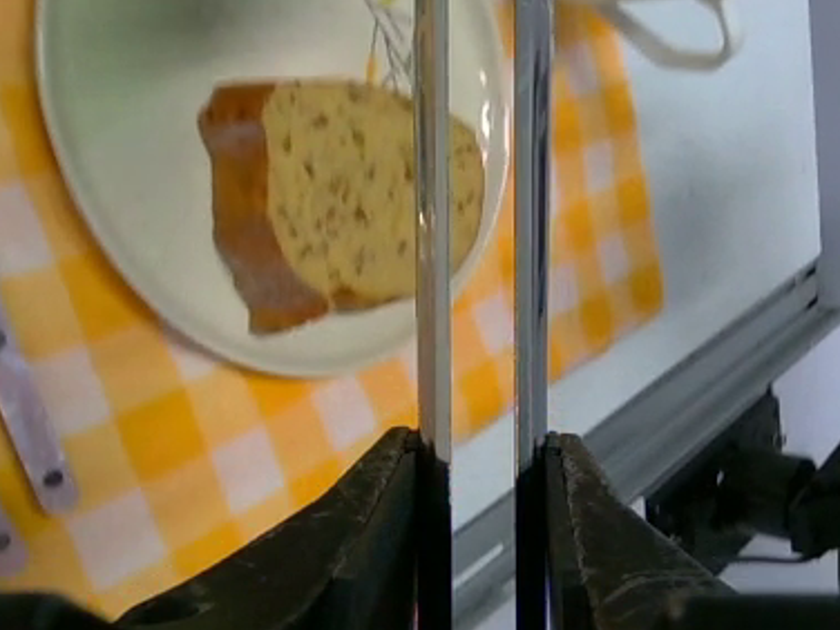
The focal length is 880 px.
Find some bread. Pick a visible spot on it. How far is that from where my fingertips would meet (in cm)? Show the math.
Where the fingertips would meet: pixel (485, 451), depth ~ 14.9 cm
Bread: pixel (313, 155), depth ~ 30.0 cm
Ahead = object depth - fingertip depth = 30.0 - 14.9 = 15.1 cm
Right of the fingertips ~ -6.4 cm
Down from the fingertips ~ -8.4 cm
Straight-line distance = sqrt(ahead**2 + right**2 + down**2) = sqrt(15.1**2 + (-6.4)**2 + (-8.4)**2) = 18.4 cm
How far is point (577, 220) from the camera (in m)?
0.465
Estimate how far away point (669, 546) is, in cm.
9.4
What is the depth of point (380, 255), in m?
0.331
